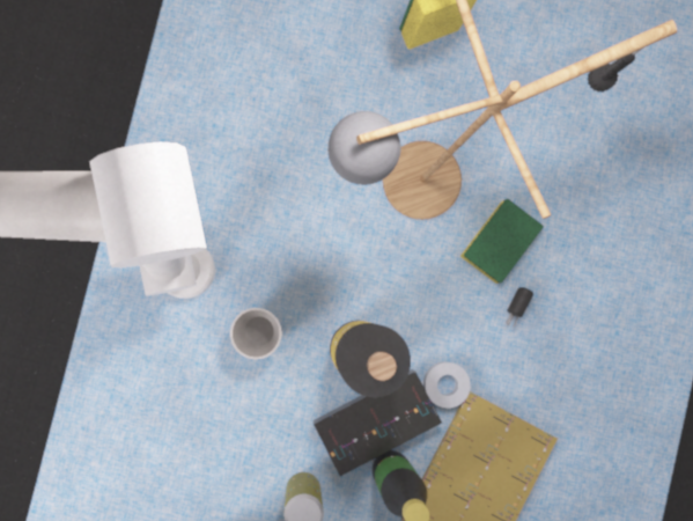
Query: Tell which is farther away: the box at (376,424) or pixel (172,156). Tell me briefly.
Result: Farther: the box at (376,424)
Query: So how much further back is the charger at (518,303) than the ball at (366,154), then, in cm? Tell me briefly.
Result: 45.8 centimeters behind.
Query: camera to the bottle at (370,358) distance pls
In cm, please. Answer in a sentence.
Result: The bottle at (370,358) sits about 77.4 centimeters away.
